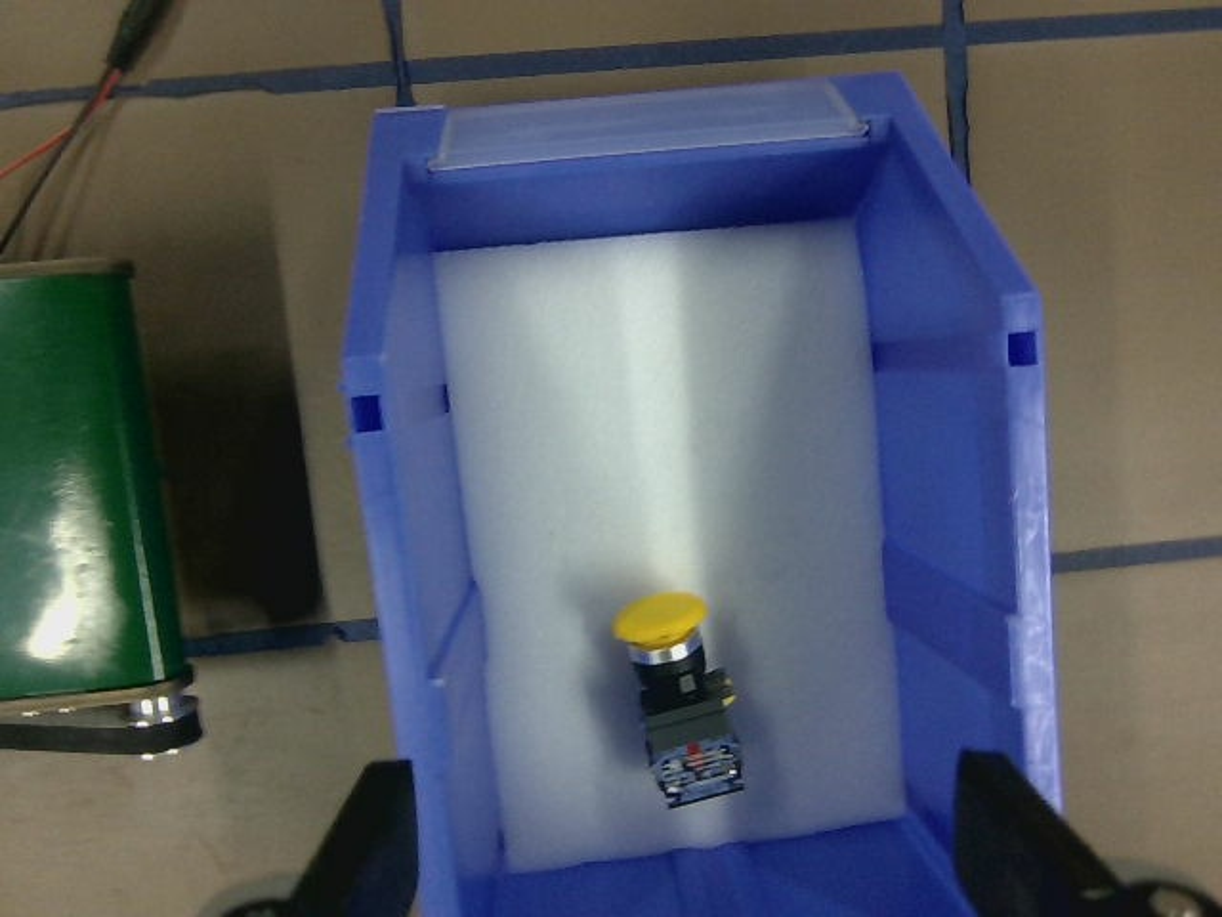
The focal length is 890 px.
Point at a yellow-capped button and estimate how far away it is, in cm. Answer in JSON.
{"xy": [663, 619], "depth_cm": 35.1}
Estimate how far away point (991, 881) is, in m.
0.131
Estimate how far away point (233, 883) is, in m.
0.408
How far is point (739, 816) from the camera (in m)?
0.384
